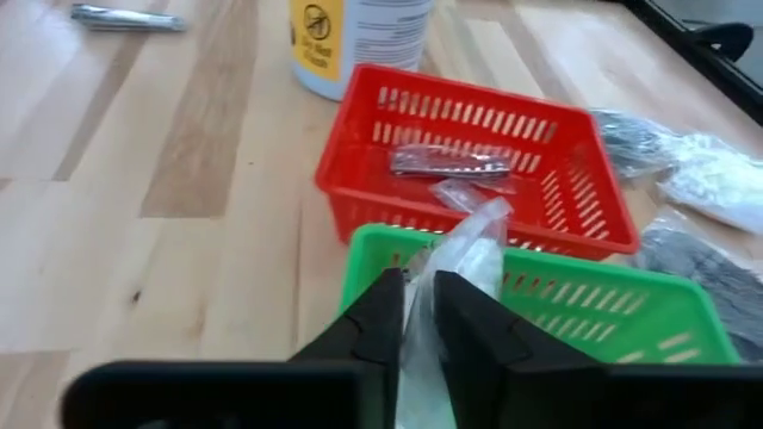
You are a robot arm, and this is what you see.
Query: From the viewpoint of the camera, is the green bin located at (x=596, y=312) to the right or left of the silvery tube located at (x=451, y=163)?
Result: right
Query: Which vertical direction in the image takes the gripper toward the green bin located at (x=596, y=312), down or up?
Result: down
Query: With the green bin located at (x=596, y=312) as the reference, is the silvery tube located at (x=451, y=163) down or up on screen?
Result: up
